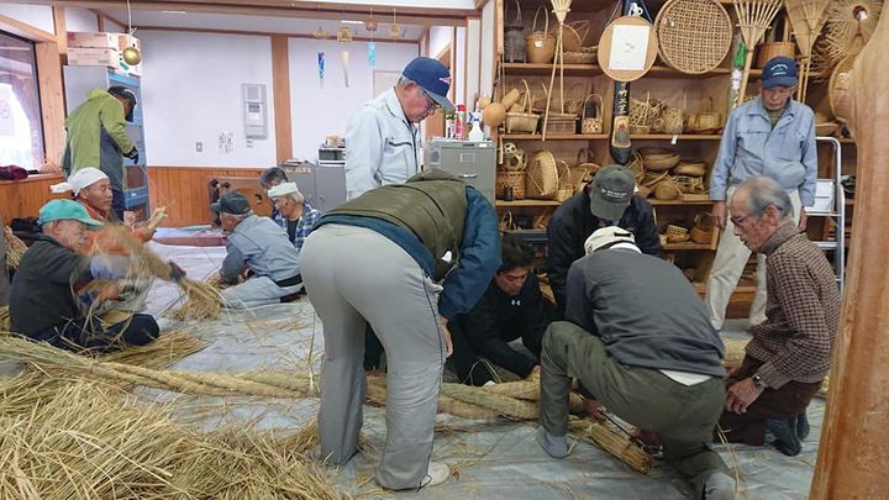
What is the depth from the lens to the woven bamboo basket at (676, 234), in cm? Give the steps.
Opposite edges: (662, 235), (690, 235)
Physical size parallel to the image plane ~ 20.6 cm
Apparent size = 690 - 662 = 28 px
Focal length ~ 560 px
Distance = focal length * physical size / apparent size = 560 * 20.6 / 28 = 412.0 cm
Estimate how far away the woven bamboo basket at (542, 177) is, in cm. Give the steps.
Opposite edges: (542, 150), (542, 199)
Physical size parallel to the image plane ~ 35.3 cm
Apparent size = 199 - 150 = 49 px
Distance = focal length * physical size / apparent size = 560 * 35.3 / 49 = 403.4 cm
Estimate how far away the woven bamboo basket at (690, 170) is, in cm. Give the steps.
Opposite edges: (673, 168), (707, 170)
Physical size parallel to the image plane ~ 25.0 cm
Apparent size = sqrt((707 - 673)**2 + (170 - 168)**2) = 34 px
Distance = focal length * physical size / apparent size = 560 * 25.0 / 34 = 411.8 cm
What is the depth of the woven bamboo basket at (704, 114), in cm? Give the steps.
Opposite edges: (685, 117), (724, 117)
Physical size parallel to the image plane ~ 28.3 cm
Apparent size = 724 - 685 = 39 px
Distance = focal length * physical size / apparent size = 560 * 28.3 / 39 = 406.4 cm
